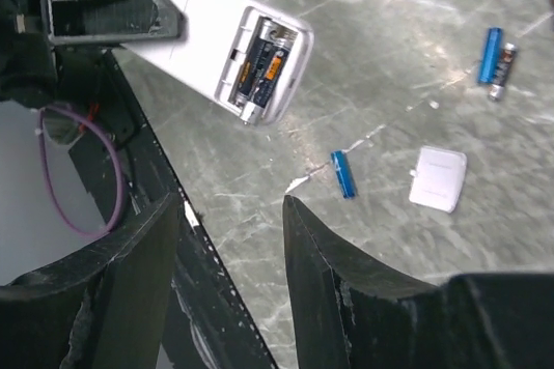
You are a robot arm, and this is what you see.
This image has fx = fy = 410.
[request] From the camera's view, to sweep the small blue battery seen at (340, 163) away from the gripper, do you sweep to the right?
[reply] Yes.
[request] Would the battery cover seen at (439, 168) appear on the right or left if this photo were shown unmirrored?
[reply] Right.
